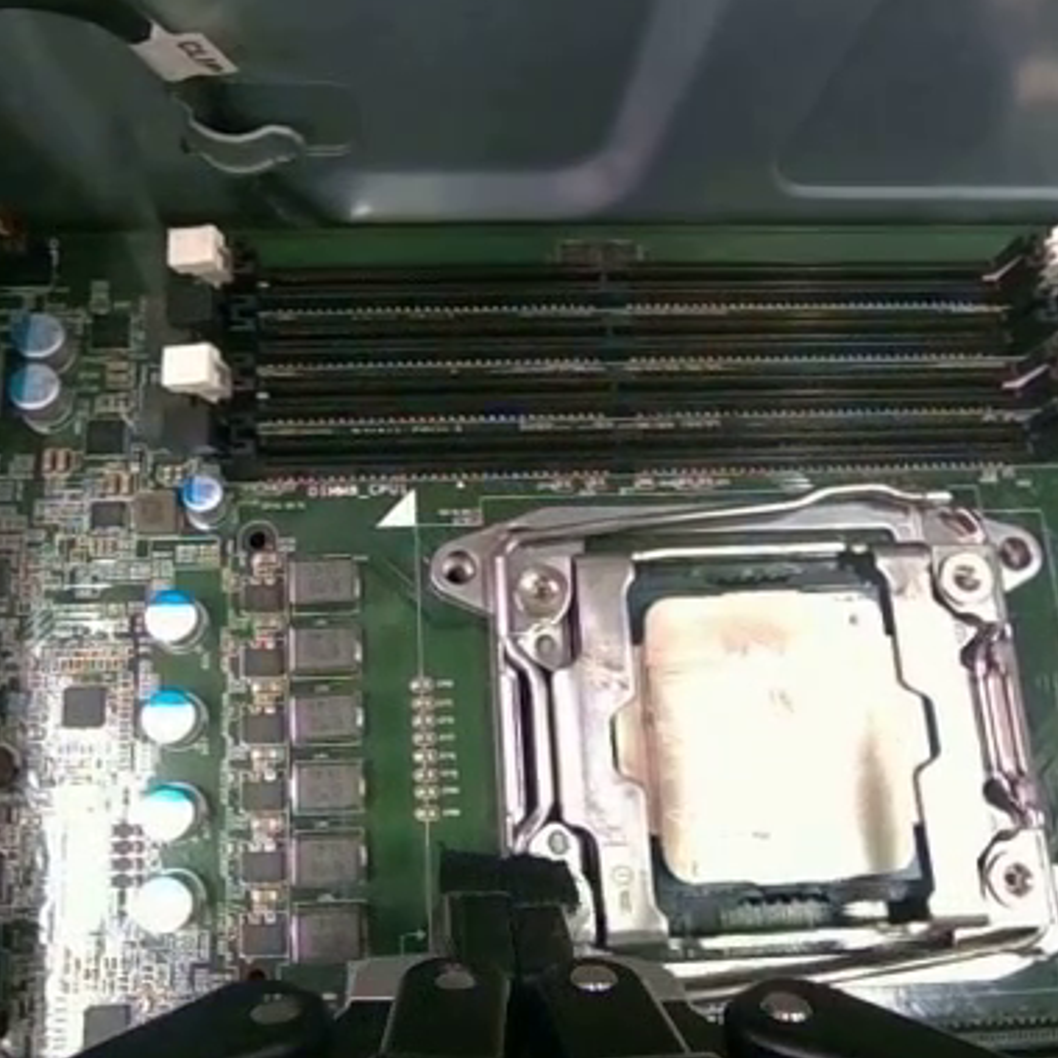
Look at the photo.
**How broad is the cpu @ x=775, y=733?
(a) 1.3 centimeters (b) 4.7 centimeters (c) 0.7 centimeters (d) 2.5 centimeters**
(b)

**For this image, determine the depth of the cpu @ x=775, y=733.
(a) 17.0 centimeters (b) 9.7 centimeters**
(a)

